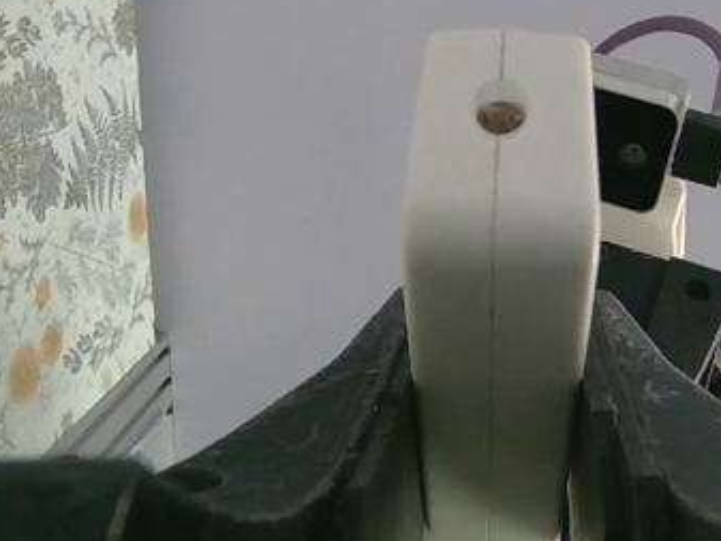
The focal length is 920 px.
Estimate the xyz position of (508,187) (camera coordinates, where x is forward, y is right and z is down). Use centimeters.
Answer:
(9.4, 1.5, -0.9)

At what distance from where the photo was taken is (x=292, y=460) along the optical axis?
83 mm

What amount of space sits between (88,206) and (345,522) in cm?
69.5

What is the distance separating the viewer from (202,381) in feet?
3.041

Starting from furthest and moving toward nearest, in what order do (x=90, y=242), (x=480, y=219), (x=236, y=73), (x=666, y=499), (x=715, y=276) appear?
(x=236, y=73) → (x=90, y=242) → (x=715, y=276) → (x=480, y=219) → (x=666, y=499)

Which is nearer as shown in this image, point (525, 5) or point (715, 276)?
point (715, 276)

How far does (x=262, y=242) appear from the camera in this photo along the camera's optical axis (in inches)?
34.61

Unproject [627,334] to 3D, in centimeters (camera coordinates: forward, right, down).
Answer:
(11.7, 3.5, 0.8)

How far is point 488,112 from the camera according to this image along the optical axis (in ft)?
0.332

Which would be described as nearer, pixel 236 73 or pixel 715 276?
pixel 715 276

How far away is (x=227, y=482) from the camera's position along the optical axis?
7.7 centimetres

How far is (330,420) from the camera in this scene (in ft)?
0.308

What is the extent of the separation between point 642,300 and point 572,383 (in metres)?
0.167

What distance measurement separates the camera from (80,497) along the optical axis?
0.037 metres

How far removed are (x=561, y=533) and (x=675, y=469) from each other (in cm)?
5.7

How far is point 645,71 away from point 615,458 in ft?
0.741

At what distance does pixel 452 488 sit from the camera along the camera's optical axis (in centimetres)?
12.1

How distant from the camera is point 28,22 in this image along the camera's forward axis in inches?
24.96

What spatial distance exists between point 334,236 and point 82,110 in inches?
9.93

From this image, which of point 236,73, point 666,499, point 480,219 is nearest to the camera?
point 666,499

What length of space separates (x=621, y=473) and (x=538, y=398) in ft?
0.082

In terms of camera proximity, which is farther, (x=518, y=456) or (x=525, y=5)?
(x=525, y=5)

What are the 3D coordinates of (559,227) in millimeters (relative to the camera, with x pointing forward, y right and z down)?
(93, 21, -4)
